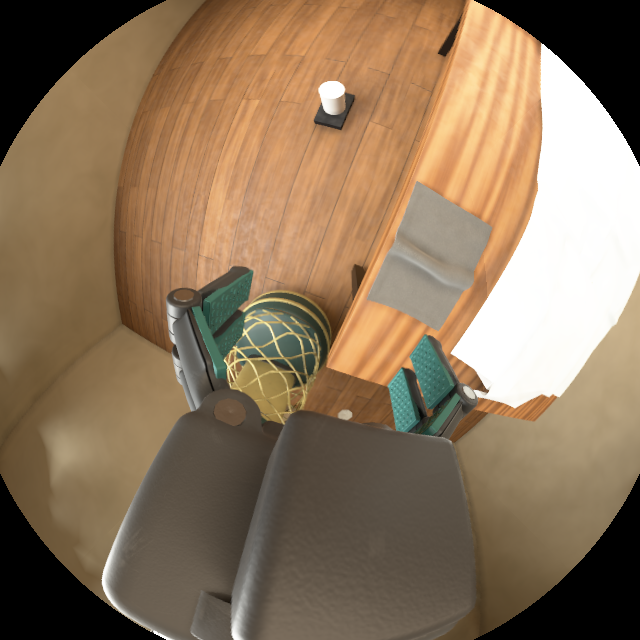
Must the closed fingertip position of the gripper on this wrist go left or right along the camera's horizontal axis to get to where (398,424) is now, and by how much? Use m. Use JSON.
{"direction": "right", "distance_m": 0.042}

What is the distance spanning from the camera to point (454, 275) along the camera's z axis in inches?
13.07

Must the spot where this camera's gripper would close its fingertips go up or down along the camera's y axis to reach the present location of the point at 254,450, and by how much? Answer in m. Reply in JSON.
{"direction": "down", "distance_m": 0.018}

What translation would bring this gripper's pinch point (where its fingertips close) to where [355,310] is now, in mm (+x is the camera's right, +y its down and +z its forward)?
(63, -28, 280)

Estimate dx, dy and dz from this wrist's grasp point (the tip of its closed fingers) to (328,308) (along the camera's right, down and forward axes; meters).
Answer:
(0.042, -0.075, 1.078)

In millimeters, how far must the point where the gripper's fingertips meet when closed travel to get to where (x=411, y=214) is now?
300

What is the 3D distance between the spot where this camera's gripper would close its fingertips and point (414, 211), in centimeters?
30.4

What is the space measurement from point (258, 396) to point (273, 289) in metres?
0.598

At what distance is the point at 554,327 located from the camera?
0.873ft

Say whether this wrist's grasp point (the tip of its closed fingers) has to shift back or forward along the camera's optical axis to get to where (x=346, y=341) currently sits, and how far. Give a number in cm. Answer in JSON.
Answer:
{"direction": "forward", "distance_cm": 31.5}

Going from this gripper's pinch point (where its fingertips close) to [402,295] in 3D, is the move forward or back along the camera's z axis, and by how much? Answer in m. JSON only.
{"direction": "forward", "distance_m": 0.249}

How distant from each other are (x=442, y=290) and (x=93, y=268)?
224.1 centimetres

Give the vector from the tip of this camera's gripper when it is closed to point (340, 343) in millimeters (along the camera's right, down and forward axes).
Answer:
(38, 40, 320)

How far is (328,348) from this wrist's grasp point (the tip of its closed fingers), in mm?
1032

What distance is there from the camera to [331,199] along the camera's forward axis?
3.069 feet

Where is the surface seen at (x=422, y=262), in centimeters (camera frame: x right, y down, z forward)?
(17.6, -9.9, 33.0)

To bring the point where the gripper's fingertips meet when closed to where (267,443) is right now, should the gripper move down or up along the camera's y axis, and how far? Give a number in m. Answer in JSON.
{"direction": "down", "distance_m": 0.018}

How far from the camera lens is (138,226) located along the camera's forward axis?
1077mm

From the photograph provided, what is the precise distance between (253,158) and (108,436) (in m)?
1.942

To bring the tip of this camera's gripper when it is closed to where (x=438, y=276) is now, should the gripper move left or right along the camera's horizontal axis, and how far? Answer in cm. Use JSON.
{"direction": "right", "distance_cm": 20.8}
